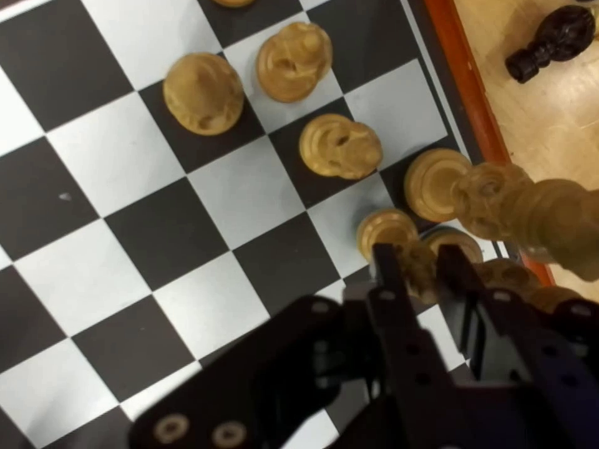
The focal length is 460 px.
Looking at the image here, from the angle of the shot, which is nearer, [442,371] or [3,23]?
[442,371]

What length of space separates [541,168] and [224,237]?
183 millimetres

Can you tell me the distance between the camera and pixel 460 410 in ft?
0.245

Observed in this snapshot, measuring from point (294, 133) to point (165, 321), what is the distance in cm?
10.4

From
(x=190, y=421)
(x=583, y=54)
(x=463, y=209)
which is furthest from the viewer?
(x=583, y=54)

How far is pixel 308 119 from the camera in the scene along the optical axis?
207 mm

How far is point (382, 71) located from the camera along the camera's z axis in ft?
0.684

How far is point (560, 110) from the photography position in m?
0.248

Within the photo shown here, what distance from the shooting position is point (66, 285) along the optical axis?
0.676ft

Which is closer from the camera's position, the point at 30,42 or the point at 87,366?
the point at 30,42

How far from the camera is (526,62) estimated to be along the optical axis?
0.736 ft

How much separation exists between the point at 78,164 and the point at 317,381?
0.140 m

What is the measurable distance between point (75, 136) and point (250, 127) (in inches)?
2.78

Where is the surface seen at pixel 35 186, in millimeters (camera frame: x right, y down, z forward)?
(-107, -15, 196)

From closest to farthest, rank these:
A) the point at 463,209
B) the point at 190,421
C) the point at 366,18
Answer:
the point at 190,421 < the point at 463,209 < the point at 366,18

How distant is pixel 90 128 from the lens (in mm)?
195

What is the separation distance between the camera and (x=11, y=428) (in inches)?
8.44

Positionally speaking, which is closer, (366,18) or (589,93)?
(366,18)

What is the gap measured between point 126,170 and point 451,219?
0.148 m

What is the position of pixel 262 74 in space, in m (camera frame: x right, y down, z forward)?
(-0.015, -0.062, 0.191)

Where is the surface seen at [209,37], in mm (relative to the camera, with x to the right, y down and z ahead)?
(-37, -78, 195)

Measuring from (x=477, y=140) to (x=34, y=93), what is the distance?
0.196 m

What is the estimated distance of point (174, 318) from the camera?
21.6 centimetres
